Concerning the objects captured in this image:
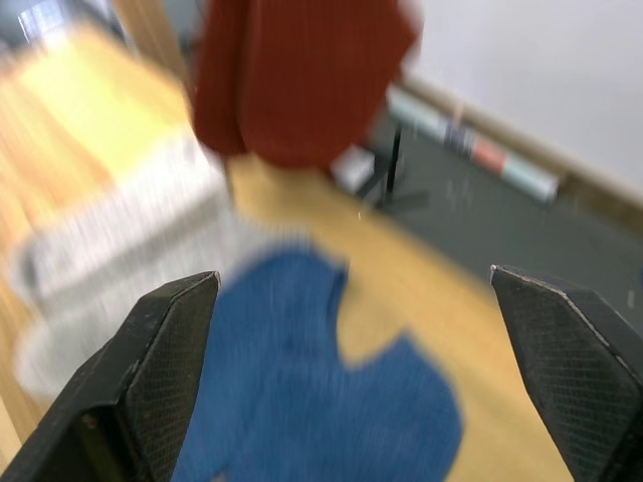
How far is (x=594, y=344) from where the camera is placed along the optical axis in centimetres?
6.5

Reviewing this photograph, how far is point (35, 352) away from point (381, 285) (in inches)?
8.51

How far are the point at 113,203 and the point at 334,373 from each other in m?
0.211

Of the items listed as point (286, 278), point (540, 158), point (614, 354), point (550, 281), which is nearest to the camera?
point (614, 354)

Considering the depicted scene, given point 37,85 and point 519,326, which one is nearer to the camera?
point 519,326

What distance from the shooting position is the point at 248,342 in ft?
0.719

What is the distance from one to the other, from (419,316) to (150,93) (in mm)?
324

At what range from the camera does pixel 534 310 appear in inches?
3.31

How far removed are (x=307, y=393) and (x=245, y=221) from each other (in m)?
0.124

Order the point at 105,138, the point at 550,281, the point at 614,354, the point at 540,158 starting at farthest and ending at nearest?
1. the point at 540,158
2. the point at 105,138
3. the point at 550,281
4. the point at 614,354

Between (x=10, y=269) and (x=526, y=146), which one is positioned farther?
(x=526, y=146)

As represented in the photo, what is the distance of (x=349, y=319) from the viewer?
22.1 cm

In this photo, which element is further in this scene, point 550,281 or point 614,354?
point 550,281

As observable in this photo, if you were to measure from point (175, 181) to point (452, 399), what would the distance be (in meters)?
0.238

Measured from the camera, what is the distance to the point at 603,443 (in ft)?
0.208

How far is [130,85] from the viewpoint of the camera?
1.256 ft

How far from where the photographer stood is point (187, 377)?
0.080m

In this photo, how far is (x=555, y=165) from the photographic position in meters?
0.934

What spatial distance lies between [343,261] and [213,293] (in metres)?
0.147

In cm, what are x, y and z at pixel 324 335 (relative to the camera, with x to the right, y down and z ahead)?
(0.1, 5.3, 21.4)

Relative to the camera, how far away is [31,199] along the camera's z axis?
0.316m

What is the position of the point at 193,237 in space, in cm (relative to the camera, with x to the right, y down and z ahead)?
(-8.8, -0.1, 26.9)

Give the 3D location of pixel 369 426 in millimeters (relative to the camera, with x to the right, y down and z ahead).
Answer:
(22, 89, 186)
